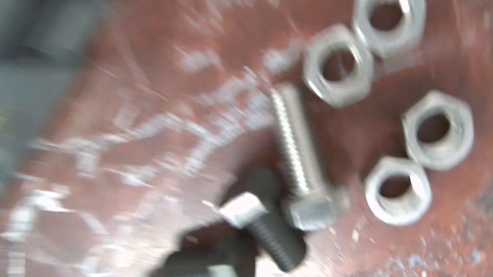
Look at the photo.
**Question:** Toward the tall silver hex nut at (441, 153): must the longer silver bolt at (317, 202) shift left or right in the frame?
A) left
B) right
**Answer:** B

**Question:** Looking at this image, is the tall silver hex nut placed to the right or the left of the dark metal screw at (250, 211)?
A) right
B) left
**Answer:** A

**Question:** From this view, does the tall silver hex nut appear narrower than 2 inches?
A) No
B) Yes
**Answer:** B

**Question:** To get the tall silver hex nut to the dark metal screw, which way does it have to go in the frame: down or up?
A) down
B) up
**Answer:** A

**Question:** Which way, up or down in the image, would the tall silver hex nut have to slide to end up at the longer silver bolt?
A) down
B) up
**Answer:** A

